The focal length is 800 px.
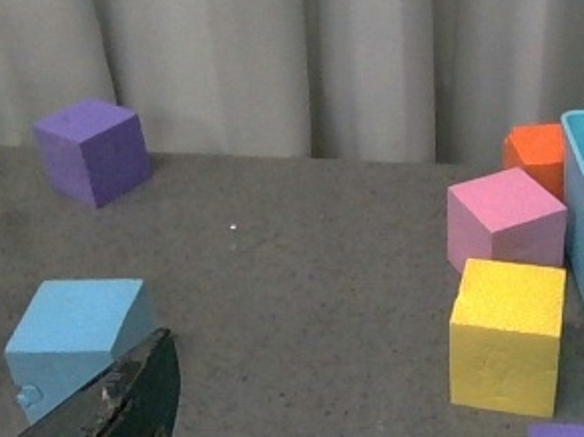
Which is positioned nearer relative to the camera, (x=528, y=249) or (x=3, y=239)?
(x=528, y=249)

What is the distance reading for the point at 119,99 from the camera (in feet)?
2.511

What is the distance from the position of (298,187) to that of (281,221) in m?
0.052

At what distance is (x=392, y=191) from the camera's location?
66.3cm

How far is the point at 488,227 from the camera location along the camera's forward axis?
499 mm

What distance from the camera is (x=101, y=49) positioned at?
72.7 cm

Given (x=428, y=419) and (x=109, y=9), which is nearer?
(x=428, y=419)

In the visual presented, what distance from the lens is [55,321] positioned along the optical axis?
1.516 feet

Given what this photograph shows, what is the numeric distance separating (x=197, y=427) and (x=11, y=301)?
0.193 m

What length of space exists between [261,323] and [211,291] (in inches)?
2.09

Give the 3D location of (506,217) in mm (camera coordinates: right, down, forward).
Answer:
(139, 0, 506)

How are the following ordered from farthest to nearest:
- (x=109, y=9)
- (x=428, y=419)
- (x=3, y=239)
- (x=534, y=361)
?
(x=109, y=9)
(x=3, y=239)
(x=428, y=419)
(x=534, y=361)

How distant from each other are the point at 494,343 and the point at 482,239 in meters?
0.098

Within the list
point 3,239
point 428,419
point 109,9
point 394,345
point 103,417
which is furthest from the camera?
point 109,9

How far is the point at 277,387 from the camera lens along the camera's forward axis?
0.491 meters

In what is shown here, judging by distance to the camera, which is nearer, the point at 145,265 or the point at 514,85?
the point at 145,265

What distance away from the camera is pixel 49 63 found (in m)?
0.720

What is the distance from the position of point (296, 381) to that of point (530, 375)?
5.60 inches

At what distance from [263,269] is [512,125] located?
0.270 meters

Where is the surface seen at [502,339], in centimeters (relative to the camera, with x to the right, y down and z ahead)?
(11.4, 6.6, 42.4)

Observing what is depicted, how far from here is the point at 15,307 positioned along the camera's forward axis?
58.6 centimetres

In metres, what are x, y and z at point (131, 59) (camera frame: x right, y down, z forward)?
(-0.140, -0.142, 0.733)

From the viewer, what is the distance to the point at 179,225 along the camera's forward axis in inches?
25.54
